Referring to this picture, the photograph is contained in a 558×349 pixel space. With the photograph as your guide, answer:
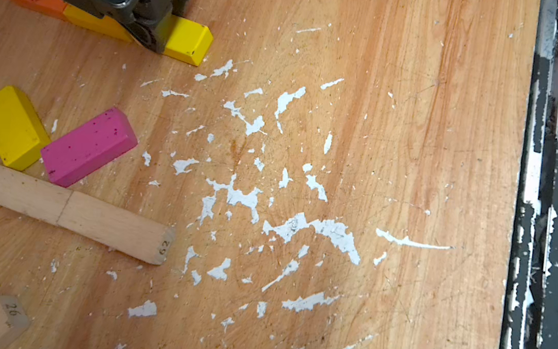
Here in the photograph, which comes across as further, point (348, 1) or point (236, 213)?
point (348, 1)

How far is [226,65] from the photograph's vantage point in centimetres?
29.3

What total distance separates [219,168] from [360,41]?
0.15 meters

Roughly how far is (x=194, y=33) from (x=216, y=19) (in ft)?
0.09

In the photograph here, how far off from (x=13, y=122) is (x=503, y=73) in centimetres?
37.6

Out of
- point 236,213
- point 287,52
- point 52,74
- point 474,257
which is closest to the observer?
point 474,257

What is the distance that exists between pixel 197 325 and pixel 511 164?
9.45 inches

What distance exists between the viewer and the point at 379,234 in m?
0.23

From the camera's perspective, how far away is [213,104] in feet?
0.93

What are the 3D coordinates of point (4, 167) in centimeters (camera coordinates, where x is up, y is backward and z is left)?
(0.5, -28.4, 19.6)

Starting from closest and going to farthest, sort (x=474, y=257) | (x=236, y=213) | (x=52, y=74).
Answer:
1. (x=474, y=257)
2. (x=236, y=213)
3. (x=52, y=74)

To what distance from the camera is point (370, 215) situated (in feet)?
0.77

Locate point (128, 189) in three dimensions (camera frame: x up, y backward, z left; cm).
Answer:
(-1.0, -27.6, 10.8)

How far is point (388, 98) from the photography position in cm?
25.8

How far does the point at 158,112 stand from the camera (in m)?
0.29

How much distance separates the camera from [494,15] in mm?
261

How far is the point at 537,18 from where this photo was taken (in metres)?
0.25

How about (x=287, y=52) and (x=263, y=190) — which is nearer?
(x=263, y=190)

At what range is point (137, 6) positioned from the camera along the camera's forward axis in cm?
22.9

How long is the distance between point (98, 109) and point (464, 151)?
0.29m

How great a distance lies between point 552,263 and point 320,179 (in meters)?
0.17

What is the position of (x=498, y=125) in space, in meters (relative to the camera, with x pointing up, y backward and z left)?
(0.034, -0.235, -0.163)

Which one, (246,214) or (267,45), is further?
(267,45)
